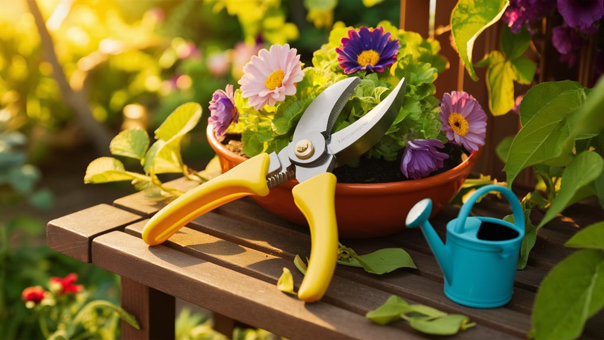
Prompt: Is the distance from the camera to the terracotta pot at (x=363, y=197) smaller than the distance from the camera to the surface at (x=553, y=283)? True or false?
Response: False

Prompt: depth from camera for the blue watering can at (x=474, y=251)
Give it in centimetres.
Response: 65.9 centimetres

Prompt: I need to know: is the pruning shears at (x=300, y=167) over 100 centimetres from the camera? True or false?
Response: False

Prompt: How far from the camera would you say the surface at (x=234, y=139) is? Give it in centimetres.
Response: 83.5 centimetres

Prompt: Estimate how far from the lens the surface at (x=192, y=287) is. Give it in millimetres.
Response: 705 millimetres

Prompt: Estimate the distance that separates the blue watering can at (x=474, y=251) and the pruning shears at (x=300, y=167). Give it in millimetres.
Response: 149 millimetres

